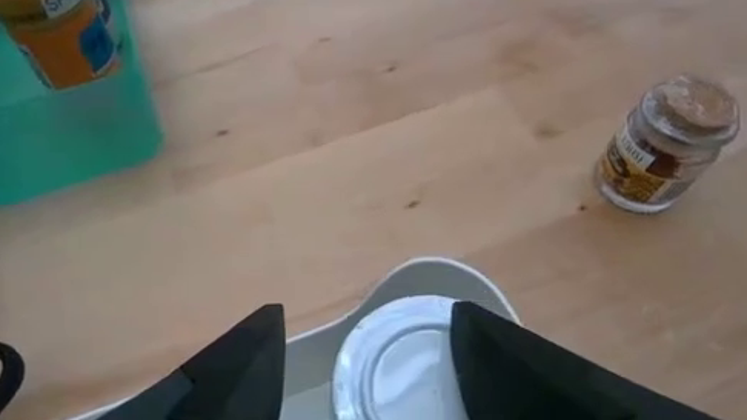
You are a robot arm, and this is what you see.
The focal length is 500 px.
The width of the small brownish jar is 4 cm.
